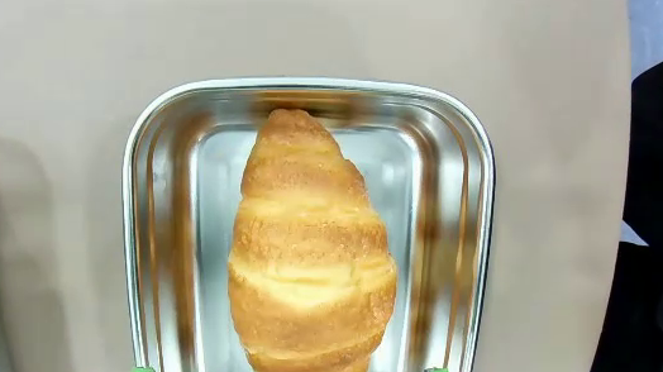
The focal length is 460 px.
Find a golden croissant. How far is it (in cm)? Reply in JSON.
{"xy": [311, 273], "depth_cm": 16.0}
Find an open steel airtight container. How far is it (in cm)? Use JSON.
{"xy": [156, 319], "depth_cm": 17.1}
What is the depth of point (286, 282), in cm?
16.1
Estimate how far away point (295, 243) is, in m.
0.16
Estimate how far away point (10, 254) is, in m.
0.21
